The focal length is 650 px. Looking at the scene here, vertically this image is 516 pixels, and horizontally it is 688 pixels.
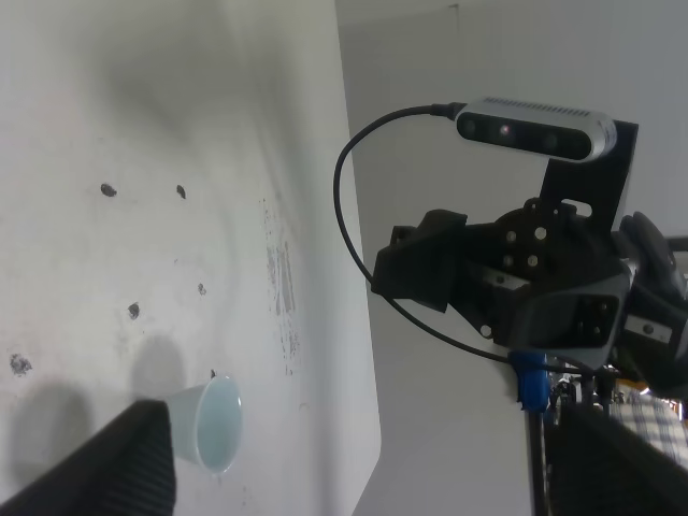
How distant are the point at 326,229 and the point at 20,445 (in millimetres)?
485

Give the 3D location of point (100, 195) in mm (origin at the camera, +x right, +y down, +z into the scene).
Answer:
(-139, -34, 374)

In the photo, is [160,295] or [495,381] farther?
[495,381]

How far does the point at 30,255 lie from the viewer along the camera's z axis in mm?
321

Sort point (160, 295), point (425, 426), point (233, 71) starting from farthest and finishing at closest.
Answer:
point (425, 426)
point (233, 71)
point (160, 295)

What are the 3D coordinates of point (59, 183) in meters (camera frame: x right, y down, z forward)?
(-0.149, -0.038, 0.344)

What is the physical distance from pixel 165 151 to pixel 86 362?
157 millimetres

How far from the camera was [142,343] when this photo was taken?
1.318 feet

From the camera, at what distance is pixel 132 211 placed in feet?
1.320

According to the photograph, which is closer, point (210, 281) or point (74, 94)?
point (74, 94)

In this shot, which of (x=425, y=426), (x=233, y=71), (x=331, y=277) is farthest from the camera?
(x=425, y=426)

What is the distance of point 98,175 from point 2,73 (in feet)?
0.255

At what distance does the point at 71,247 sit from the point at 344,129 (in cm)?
55.3

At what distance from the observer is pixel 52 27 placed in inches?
13.67

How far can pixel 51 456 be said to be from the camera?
1.064ft

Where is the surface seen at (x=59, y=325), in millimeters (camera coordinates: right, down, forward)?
(-145, 36, 337)

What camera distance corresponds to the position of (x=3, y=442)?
29.7 cm

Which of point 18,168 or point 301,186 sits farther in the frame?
point 301,186

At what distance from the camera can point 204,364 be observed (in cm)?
47.2

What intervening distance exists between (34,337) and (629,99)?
2.523 feet

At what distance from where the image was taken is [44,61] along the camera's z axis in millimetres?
340

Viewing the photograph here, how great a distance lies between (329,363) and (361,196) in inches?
11.58

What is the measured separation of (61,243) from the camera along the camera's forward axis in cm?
34.2
